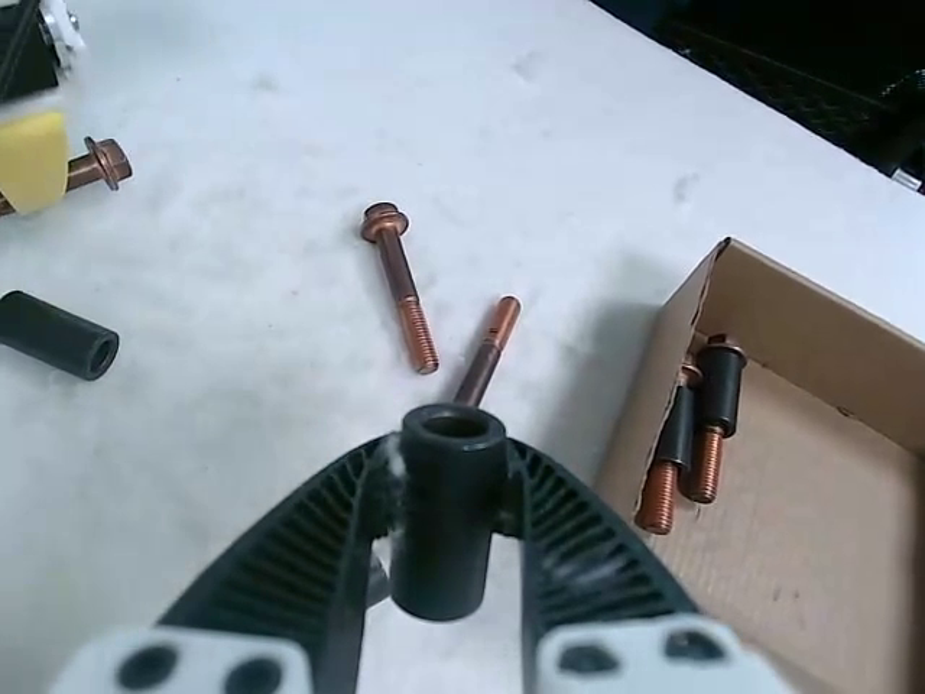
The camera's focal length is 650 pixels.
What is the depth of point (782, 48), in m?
0.58
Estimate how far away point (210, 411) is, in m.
0.22
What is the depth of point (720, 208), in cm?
35.6
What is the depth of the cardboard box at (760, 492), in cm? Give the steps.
Physical size: about 14.7 cm
Endpoints: (760, 255), (760, 647)
Apparent size = 647 - 255 = 392 px
Depth = focal length * physical size / apparent size = 650 * 14.7 / 392 = 24.4 cm
